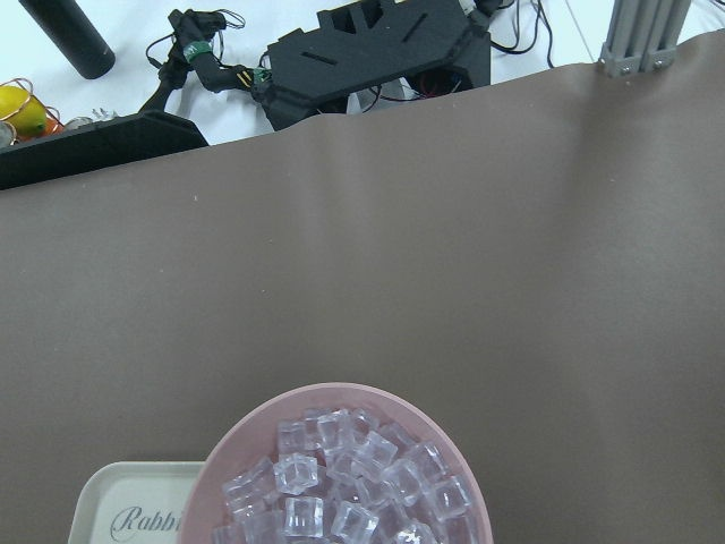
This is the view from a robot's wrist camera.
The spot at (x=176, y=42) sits 80cm from the camera.
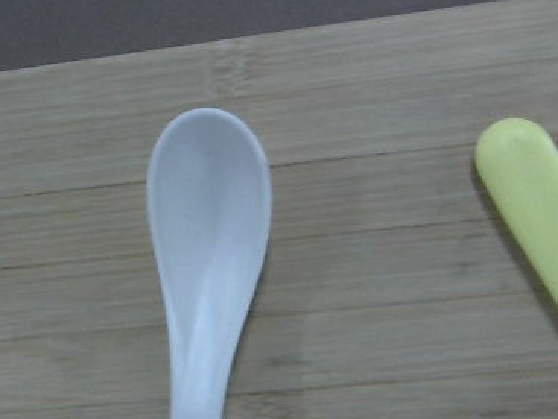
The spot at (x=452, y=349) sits 21cm from the camera.
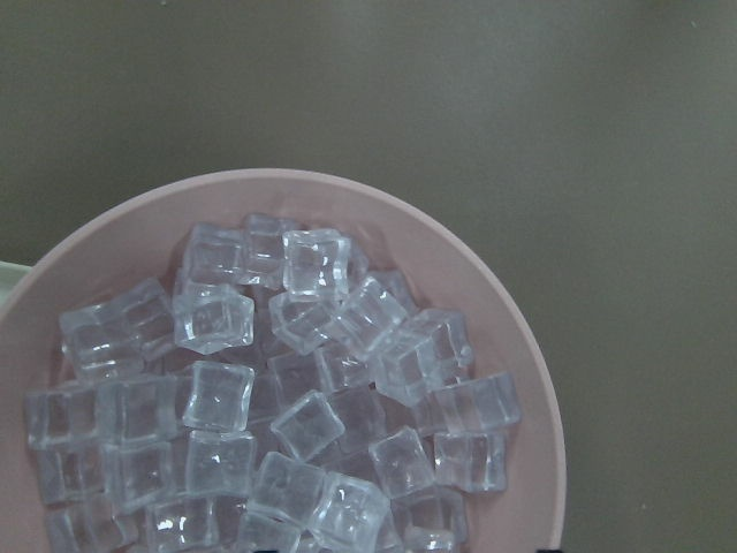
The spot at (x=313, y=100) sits 31cm from the camera.
